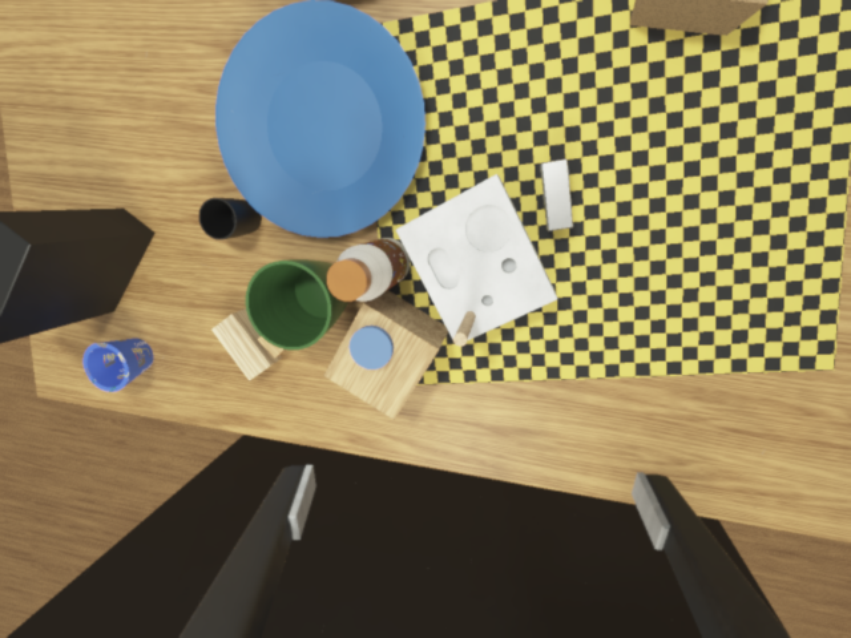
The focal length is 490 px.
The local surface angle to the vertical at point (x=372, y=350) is 90°.
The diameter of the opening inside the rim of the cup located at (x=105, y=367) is 4.3 cm.
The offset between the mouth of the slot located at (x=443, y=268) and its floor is 0.7 cm.
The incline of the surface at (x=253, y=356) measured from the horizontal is 1°.
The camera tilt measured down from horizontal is 72°.
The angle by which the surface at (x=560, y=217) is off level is 0°.
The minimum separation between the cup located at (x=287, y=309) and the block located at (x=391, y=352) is 1.5 cm.
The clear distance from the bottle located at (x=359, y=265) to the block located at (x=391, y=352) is 0.4 cm.
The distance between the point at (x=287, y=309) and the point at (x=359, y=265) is 14.3 cm.
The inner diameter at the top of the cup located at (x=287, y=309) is 7.0 cm.
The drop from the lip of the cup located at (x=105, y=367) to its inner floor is 3.9 cm.
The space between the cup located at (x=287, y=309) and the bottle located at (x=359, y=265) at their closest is 1.1 cm.
